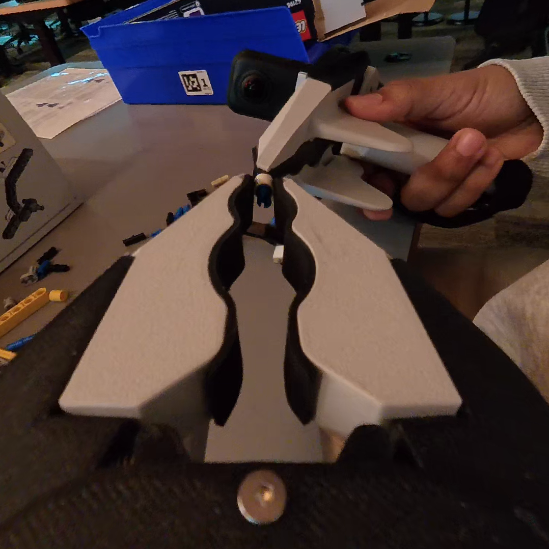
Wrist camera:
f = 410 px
Camera-to-point at x=190, y=81 range (centimetres)?
Around 45.8 centimeters.

Camera-to-point at x=90, y=428 range (centimetres)?
Around 6.5 centimeters.

Camera-to-point at x=249, y=441 range (centimetres)?
Around 18.9 centimeters.

